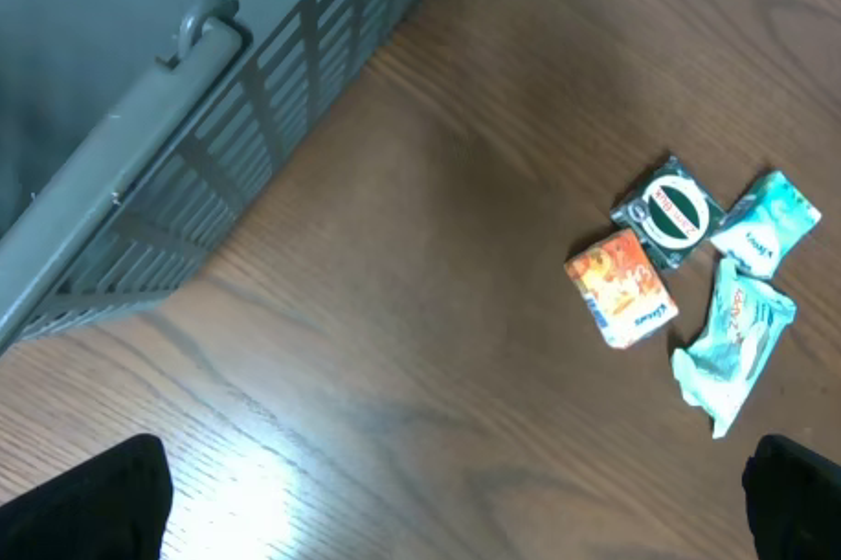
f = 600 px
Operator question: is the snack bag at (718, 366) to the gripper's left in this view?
No.
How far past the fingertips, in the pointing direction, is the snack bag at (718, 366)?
Looks like 29.1 centimetres.
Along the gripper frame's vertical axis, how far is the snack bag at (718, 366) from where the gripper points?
The gripper should go 19.3 centimetres down.
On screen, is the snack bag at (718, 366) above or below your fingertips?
The snack bag at (718, 366) appears above the fingertips in the picture.
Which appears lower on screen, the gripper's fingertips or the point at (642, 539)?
The point at (642, 539) is lower in the 2D image.
